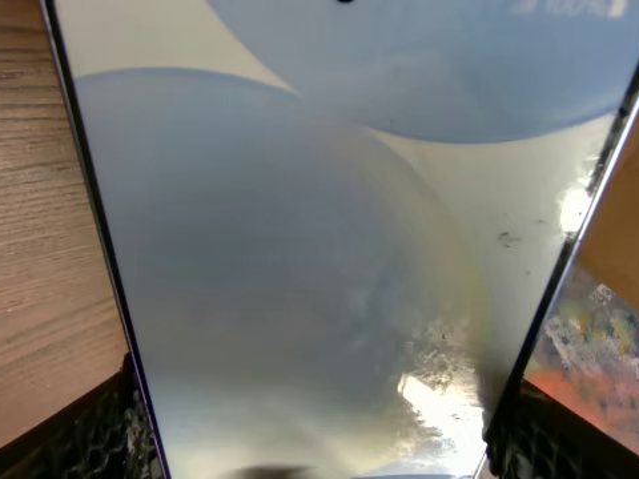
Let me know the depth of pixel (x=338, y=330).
approximately 8.0 cm
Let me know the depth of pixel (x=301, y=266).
approximately 7.3 cm
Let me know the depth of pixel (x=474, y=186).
approximately 6.5 cm
